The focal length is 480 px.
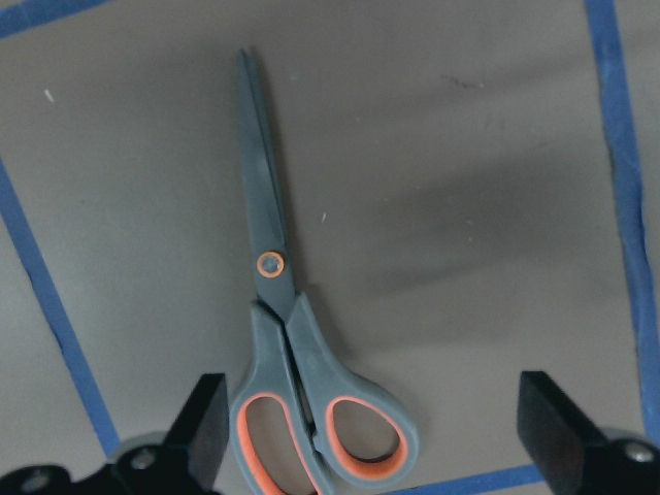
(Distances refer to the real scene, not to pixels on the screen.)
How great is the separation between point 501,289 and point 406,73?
96 mm

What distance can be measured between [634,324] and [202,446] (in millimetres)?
180

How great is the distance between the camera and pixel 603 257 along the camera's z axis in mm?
195

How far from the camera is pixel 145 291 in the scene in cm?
20.8

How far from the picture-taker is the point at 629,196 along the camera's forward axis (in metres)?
0.190

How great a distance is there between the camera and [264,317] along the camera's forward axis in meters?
0.197

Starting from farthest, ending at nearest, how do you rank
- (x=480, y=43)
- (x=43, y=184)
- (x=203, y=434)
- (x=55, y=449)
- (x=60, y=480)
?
(x=55, y=449)
(x=43, y=184)
(x=480, y=43)
(x=203, y=434)
(x=60, y=480)

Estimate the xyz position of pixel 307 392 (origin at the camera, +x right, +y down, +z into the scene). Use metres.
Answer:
(-0.011, 0.062, 0.201)

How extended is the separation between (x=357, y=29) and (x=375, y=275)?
0.098 meters

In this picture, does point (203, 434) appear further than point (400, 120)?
No

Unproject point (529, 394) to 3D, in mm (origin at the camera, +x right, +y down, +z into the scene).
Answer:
(57, 44, 140)

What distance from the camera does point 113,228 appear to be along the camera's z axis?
20.3 cm

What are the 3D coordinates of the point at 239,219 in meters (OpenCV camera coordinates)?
(-0.040, -0.011, 0.200)

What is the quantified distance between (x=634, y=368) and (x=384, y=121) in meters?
0.150

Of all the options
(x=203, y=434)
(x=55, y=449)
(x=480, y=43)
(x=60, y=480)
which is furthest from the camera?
(x=55, y=449)

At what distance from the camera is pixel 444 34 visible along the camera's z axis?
0.181m

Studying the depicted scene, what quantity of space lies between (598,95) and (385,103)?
82 millimetres

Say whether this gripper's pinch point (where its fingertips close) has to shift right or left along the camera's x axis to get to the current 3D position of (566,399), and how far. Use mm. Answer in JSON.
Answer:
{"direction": "right", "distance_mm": 50}

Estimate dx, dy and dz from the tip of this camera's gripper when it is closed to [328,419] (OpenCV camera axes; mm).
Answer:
(-14, 16, 44)

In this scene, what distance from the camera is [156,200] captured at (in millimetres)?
200

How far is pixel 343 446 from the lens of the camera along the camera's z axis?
21.8 cm

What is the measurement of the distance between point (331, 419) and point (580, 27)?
0.605 ft

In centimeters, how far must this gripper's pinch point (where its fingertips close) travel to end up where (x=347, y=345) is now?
5.1

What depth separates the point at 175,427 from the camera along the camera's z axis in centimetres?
11.6

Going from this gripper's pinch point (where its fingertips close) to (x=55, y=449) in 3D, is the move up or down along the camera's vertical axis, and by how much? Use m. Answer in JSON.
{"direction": "down", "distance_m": 0.038}

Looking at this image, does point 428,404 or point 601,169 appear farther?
point 428,404
